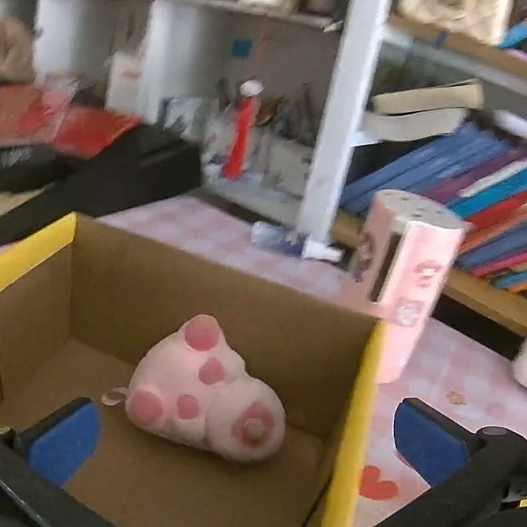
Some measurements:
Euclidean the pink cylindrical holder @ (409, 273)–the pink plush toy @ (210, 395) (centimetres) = 18.9
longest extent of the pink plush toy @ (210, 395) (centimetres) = 10.0
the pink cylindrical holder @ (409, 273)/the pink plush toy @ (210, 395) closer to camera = pink plush toy
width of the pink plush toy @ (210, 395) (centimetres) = 6.9
